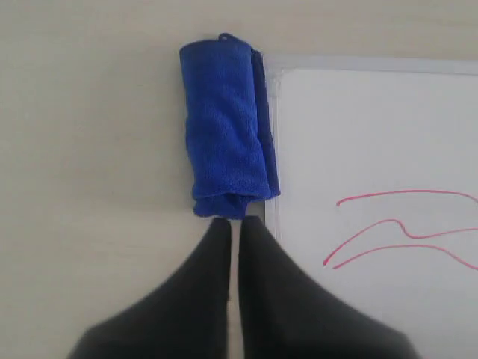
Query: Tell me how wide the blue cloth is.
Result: 7.7cm.
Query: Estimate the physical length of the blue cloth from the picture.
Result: 16.1cm.
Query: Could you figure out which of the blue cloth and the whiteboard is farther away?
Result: The whiteboard.
